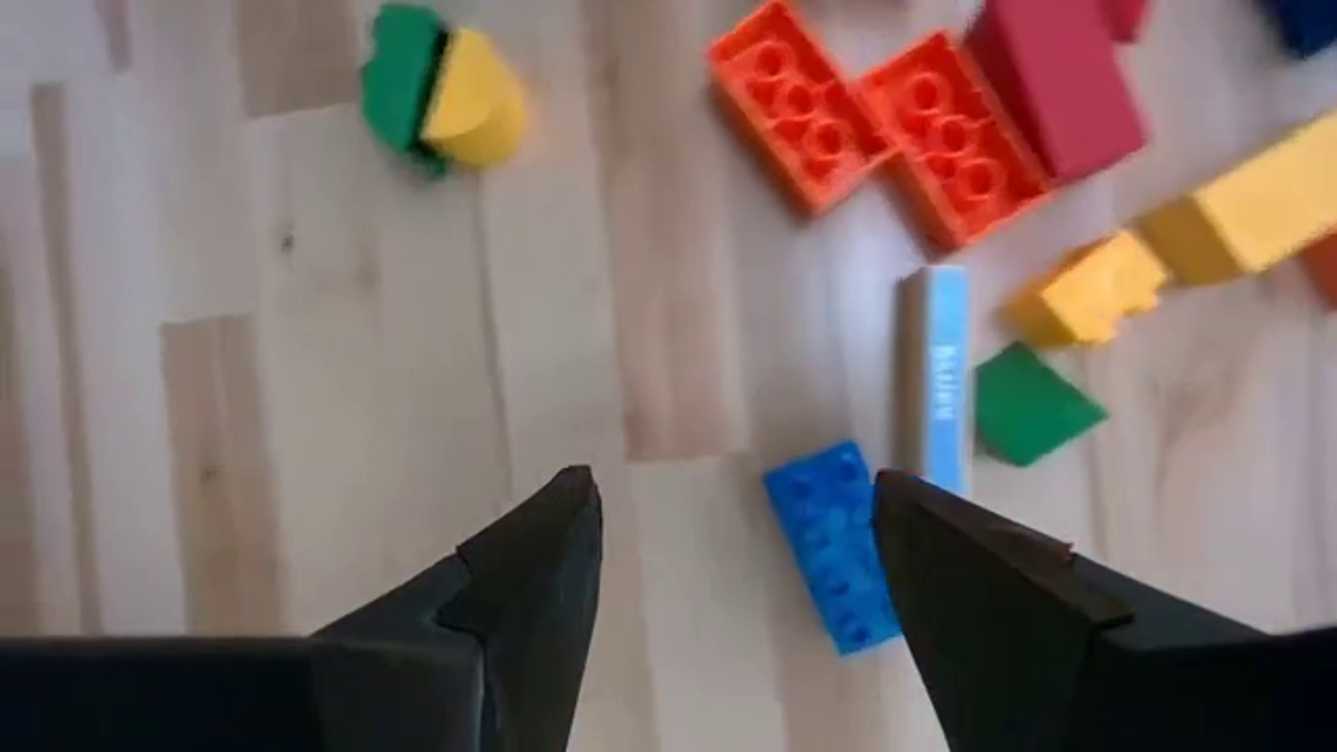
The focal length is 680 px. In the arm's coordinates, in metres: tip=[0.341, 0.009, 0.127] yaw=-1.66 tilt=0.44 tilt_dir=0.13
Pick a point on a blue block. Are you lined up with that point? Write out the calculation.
Blue block: at (819, 489)
Going straight down, the gripper lands at: (748, 460)
Gap right in the picture ≈ 0.023 m
Gap up in the picture ≈ -0.009 m
Picture right, in the arm's axes = (cos(yaw), sin(yaw)) = (cos(-1.66), sin(-1.66)) = (-0.089, -0.996)
Picture up, in the arm's axes = (-sin(yaw), cos(yaw)) = (0.996, -0.089)
Move = gap right × picture right + gap up × picture up = 0.023 × (-0.089, -0.996) + (-0.009) × (0.996, -0.089) = (-0.011, -0.022) m
Goal = tip + move = (0.341, 0.009) + (-0.011, -0.022) = (0.330, -0.013) m
Distance to move = √((-0.011)² + (-0.022)²) = 0.025 m
Lined up (within 0.02 m)? 0.025 ≥ 0.02, so no
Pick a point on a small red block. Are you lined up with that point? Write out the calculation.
Small red block: at (1037, 40)
Going straight down, the gripper lands at: (748, 460)
Gap right in the picture ≈ 0.089 m
Gap up in the picture ≈ 0.129 m
Picture right, in the arm's axes = (cos(yaw), sin(yaw)) = (cos(-1.66), sin(-1.66)) = (-0.089, -0.996)
Picture up, in the arm's axes = (-sin(yaw), cos(yaw)) = (0.996, -0.089)
Move = gap right × picture right + gap up × picture up = 0.089 × (-0.089, -0.996) + 0.129 × (0.996, -0.089) = (0.121, -0.100) m
Goal = tip + move = (0.341, 0.009) + (0.121, -0.100) = (0.462, -0.091) m
Distance to move = √(0.121² + (-0.100)²) = 0.157 m
Lined up (within 0.02 m)? 0.157 ≥ 0.02, so no
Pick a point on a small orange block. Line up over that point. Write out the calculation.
Small orange block: at (801, 113)
Going straight down, the gripper lands at: (748, 460)
Gap right in the picture ≈ 0.018 m
Gap up in the picture ≈ 0.115 m
Picture right, in the arm's axes = (cos(yaw), sin(yaw)) = (cos(-1.66), sin(-1.66)) = (-0.089, -0.996)
Picture up, in the arm's axes = (-sin(yaw), cos(yaw)) = (0.996, -0.089)
Move = gap right × picture right + gap up × picture up = 0.018 × (-0.089, -0.996) + 0.115 × (0.996, -0.089) = (0.113, -0.028) m
Goal = tip + move = (0.341, 0.009) + (0.113, -0.028) = (0.454, -0.019) m
Distance to move = √(0.113² + (-0.028)²) = 0.116 m
Lined up already (within 0.02 m)? 0.116 ≥ 0.02, so no
